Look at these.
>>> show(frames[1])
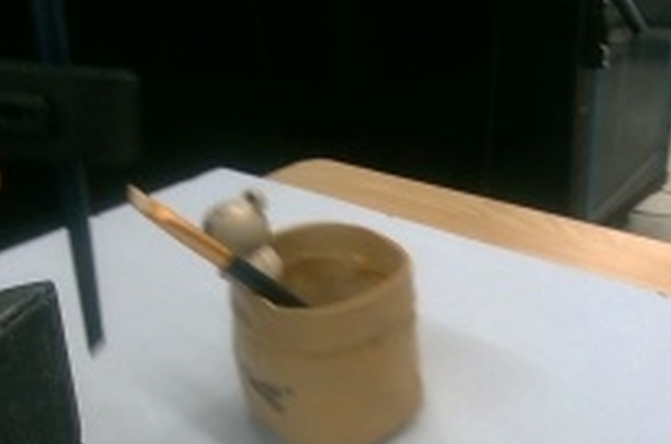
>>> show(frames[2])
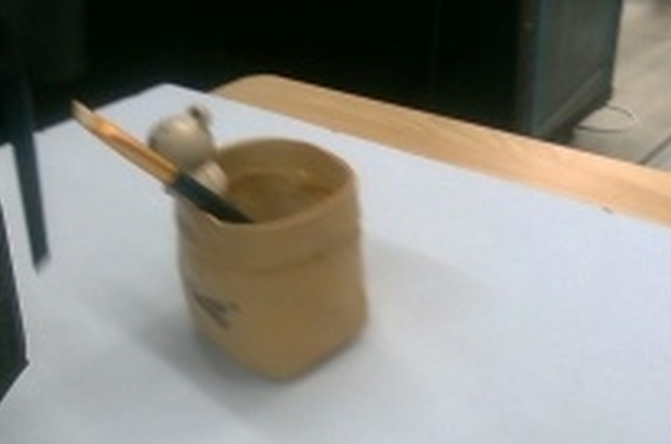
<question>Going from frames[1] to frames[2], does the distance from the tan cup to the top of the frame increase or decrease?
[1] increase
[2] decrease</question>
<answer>[2]</answer>
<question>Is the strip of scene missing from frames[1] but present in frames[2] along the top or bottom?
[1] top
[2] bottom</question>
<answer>[2]</answer>
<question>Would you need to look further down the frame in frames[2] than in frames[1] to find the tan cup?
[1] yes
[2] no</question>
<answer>[2]</answer>
